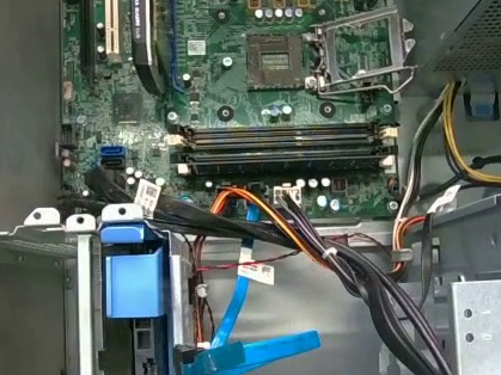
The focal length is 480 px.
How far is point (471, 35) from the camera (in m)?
0.28
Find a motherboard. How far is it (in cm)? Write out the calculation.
Position in the image: (212, 78)
Opposite edges: (62, 92), (398, 92)
Apparent size = 398 − 62 = 336 px
True size ≈ 24.0 cm
Distance = focal length × true size ÷ apparent size = 480 × 24.0 ÷ 336 = 34.3 cm
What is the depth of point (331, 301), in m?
0.36
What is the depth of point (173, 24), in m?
0.34
